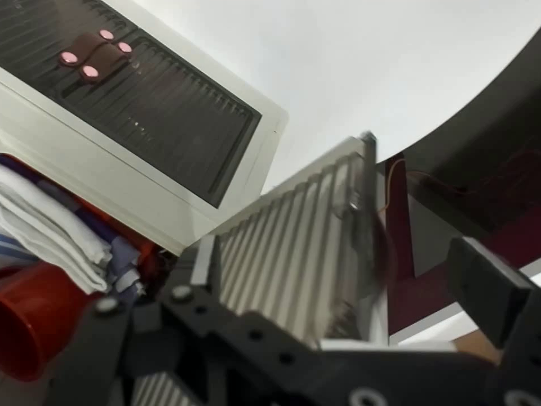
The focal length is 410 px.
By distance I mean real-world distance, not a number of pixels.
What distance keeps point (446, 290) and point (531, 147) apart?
26.36 inches

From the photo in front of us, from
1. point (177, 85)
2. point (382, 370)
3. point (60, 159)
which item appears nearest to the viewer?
point (382, 370)

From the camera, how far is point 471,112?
125.7 cm

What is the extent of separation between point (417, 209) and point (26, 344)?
3.515 feet

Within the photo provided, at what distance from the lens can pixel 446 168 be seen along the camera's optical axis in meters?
1.374

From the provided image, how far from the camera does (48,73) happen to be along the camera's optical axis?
1.269 feet

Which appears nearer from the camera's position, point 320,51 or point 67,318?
point 67,318

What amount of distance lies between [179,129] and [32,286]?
208 mm

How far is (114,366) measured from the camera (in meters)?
0.088

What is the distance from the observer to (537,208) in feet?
3.003

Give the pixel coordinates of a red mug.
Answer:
(28,316)

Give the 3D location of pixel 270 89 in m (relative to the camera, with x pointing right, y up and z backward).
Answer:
(0.000, 0.160, -0.581)

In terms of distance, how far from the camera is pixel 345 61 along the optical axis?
0.535 metres

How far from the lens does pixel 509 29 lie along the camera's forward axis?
1.563 ft

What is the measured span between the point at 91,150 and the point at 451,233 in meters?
1.111

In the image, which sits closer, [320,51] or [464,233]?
[320,51]

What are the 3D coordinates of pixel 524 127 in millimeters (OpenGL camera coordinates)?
(746, 223, -1248)

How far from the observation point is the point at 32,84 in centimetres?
36.7
